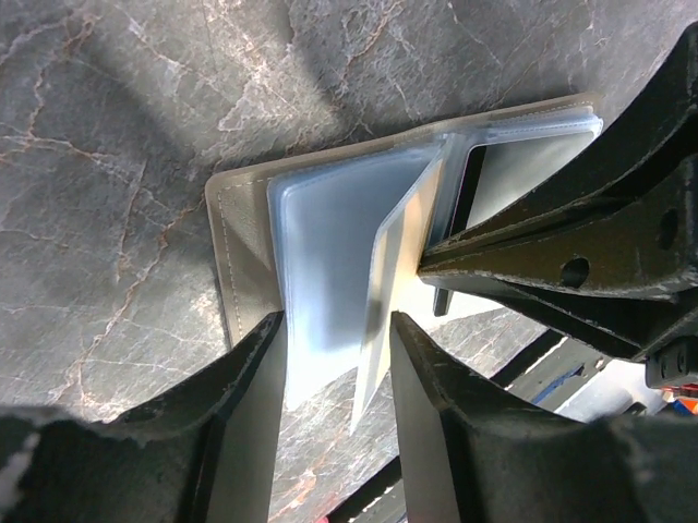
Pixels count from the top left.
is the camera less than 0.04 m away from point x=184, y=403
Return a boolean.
False
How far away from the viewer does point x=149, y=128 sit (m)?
Close to 0.112 m.
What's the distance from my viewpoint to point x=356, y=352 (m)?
Approximately 0.206 m.
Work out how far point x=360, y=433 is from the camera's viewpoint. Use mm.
Its depth is about 258 mm.
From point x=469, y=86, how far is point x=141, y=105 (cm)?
Close to 10.3 cm.
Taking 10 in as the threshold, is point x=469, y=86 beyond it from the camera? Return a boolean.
False
